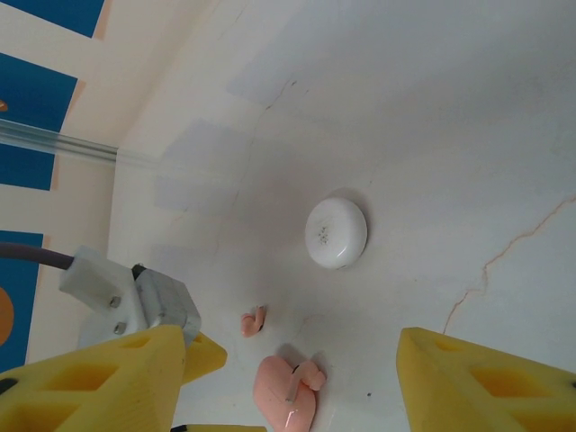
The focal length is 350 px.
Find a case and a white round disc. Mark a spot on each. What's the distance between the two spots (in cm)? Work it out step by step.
Case: pixel (286, 396), depth: about 24.4 cm
White round disc: pixel (336, 232), depth: about 23.1 cm
Gap across the image: about 11.9 cm
Depth gap = 24.4 - 23.1 = 1.3 cm
Straight-line distance = sqrt(gap across the image^2 + depth gap^2) = sqrt(11.9^2 + 1.3^2) = 12.0 cm
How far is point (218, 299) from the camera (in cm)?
38.4
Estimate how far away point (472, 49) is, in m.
0.196
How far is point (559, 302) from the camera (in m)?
0.150
